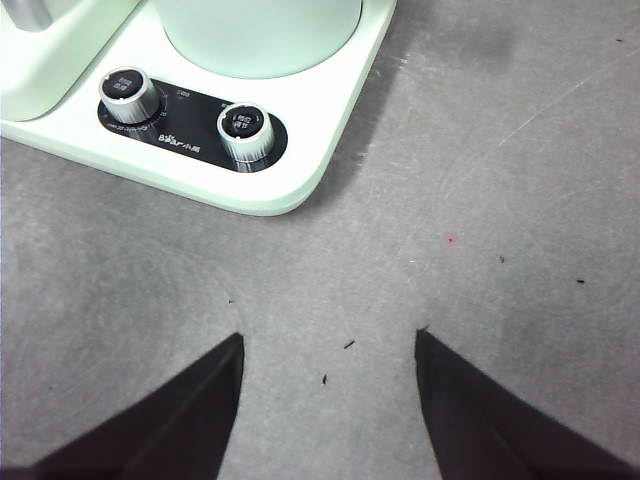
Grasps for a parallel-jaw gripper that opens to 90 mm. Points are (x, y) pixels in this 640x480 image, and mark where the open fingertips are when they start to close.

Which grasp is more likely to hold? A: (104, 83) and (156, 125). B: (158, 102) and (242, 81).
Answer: A

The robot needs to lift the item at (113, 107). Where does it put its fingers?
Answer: [[94, 119], [171, 86]]

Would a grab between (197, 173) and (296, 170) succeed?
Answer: No

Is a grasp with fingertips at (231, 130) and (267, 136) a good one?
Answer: No

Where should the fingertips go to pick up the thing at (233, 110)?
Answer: [[207, 147], [288, 129]]

